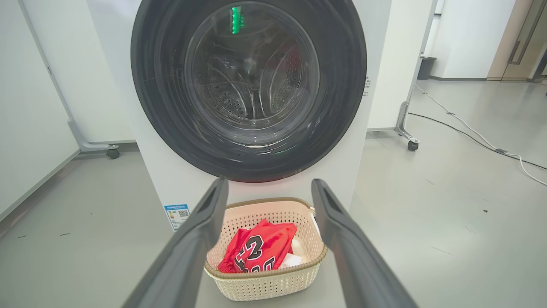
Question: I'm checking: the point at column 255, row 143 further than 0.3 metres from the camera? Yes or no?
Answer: yes

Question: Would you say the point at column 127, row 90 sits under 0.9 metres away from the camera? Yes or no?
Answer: yes

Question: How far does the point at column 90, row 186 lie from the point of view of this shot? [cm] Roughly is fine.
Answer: about 83 centimetres

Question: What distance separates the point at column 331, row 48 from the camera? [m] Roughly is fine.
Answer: about 0.43 metres

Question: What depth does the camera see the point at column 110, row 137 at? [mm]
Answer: about 1105 millimetres

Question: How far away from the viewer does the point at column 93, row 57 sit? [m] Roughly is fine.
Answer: about 0.90 metres

